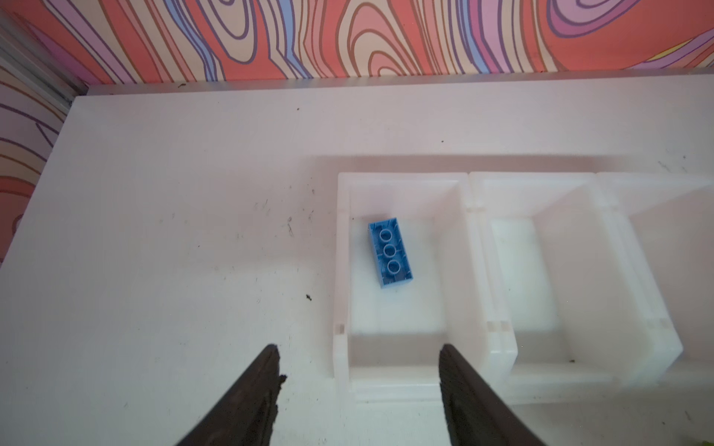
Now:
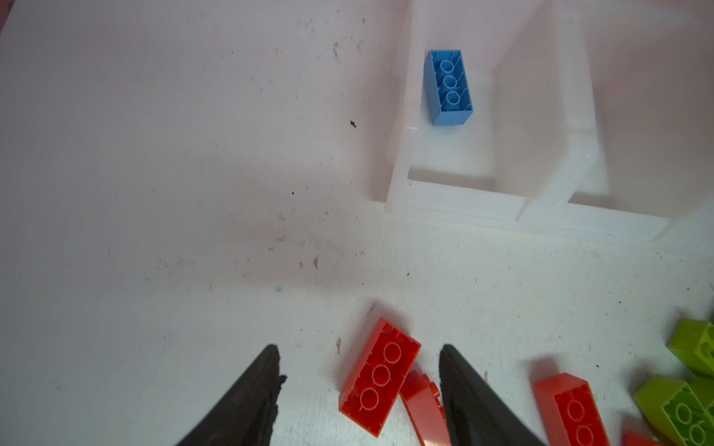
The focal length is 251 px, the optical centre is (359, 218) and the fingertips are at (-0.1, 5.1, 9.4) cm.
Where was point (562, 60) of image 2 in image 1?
[474, 249]
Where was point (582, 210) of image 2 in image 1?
[524, 381]
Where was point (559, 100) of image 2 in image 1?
[477, 289]
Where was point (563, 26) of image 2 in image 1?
[470, 216]
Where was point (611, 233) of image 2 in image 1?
[561, 395]
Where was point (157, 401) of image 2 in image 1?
out of view
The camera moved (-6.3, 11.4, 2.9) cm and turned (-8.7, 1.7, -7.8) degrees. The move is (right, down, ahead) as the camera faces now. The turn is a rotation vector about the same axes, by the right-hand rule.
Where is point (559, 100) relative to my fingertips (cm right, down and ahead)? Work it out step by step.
In image 1: (477, 289)
Lens distortion: small, but non-square pixels can throw off triangulation
Depth by eye ≈ 18.2 cm
Right of the camera ≈ 14.5 cm
Down from the camera ≈ -8.0 cm
From the fingertips = (right, down, depth) - fingertips = (14.5, -8.0, 18.2) - (-0.1, 5.1, 9.4) = (14.6, -13.1, 8.8) cm
Between the fingers? no
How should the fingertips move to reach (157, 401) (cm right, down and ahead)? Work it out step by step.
In image 1: out of view, so can't triangulate
Depth by eye ≈ 18.0 cm
Right of the camera ≈ -14.6 cm
Down from the camera ≈ 12.4 cm
From the fingertips = (right, down, depth) - fingertips = (-14.6, 12.4, 18.0) - (-0.1, 5.1, 9.4) = (-14.5, 7.3, 8.6) cm
Between the fingers? no
